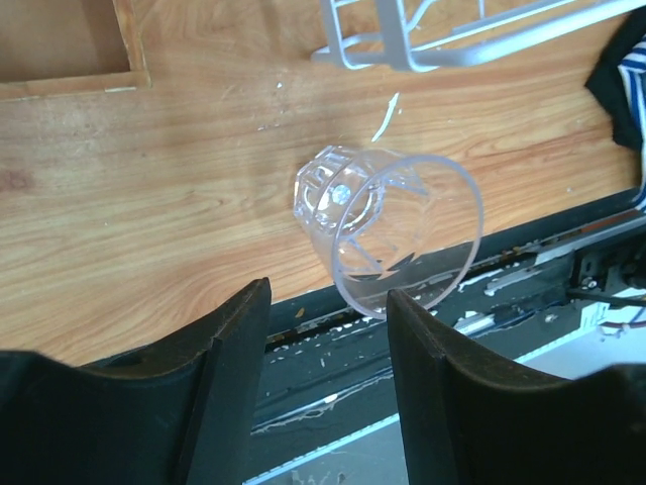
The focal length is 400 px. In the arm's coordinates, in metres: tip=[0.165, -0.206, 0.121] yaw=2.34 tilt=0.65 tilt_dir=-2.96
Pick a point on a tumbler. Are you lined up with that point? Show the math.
Tumbler: pixel (389, 226)
Spot straight below the gripper: (260, 218)
Offset right in the picture ≈ 0.094 m
Offset up in the picture ≈ -0.015 m
Picture right, in the arm's axes = (cos(yaw), sin(yaw)) = (cos(2.34), sin(2.34)) = (-0.696, 0.718)
Picture up, in the arm's axes = (-sin(yaw), cos(yaw)) = (-0.718, -0.696)
Move = offset right · picture right + offset up · picture up = 0.094 · (-0.696, 0.718) + (-0.015) · (-0.718, -0.696) = (-0.055, 0.078) m
Goal = tip + move = (0.165, -0.206) + (-0.055, 0.078) = (0.110, -0.128) m
Distance to move = √((-0.055)² + 0.078²) = 0.095 m
Lined up (within 0.02 m)? 0.095 ≥ 0.02, so no
